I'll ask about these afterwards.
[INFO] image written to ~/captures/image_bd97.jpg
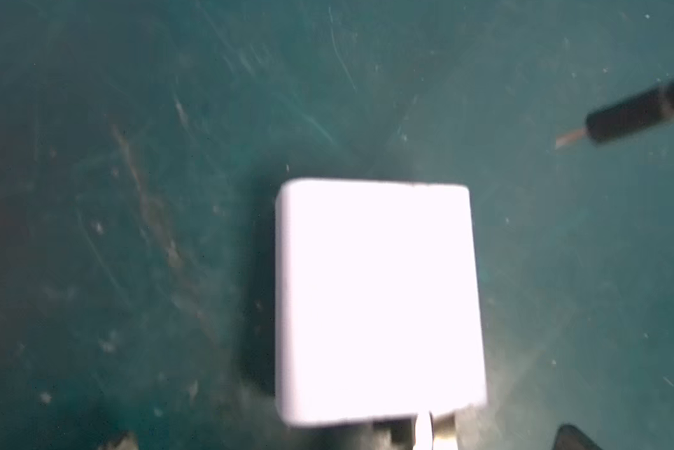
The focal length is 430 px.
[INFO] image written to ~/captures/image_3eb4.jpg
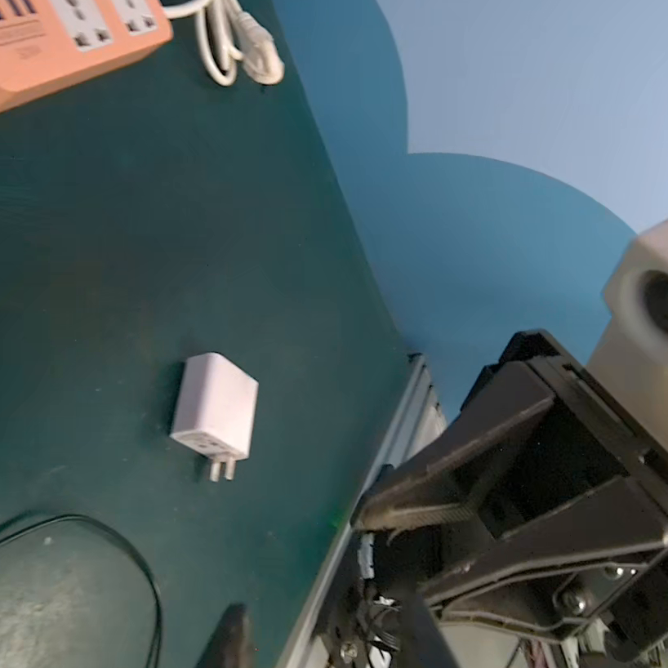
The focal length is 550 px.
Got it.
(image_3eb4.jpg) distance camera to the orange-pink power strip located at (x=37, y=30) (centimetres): 27.2
